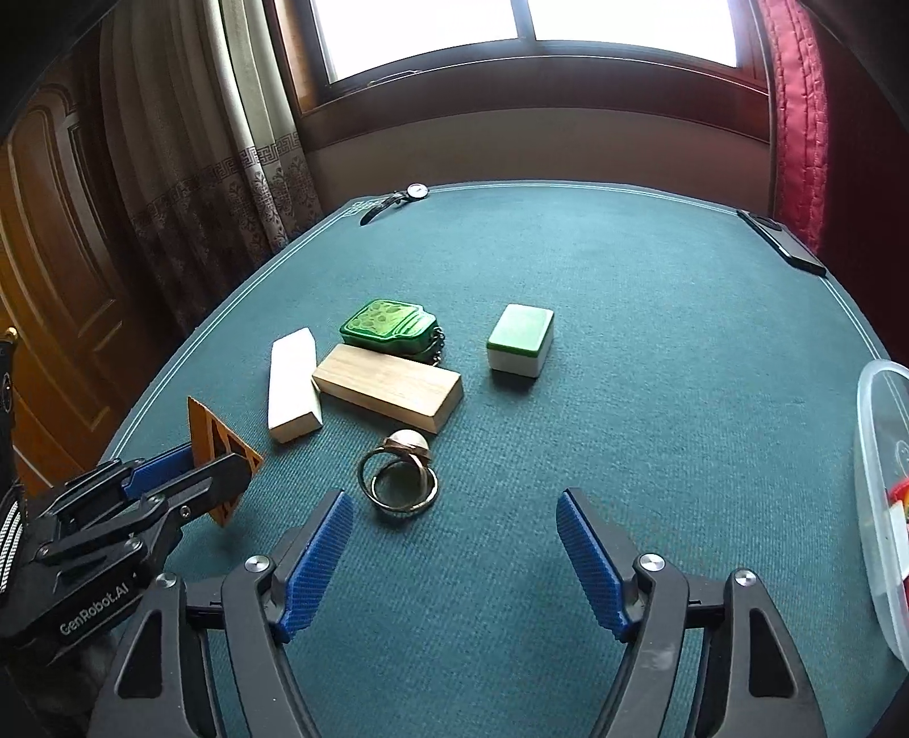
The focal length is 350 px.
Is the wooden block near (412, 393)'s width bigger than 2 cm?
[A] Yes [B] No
[A] Yes
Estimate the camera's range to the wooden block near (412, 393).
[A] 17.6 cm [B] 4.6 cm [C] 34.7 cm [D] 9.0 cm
[A] 17.6 cm
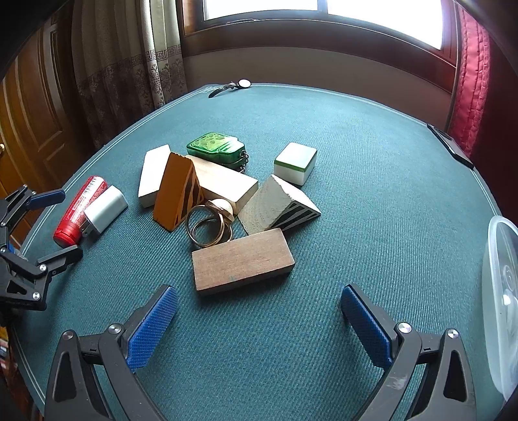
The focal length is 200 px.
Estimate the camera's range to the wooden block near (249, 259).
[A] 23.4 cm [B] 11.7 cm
[B] 11.7 cm
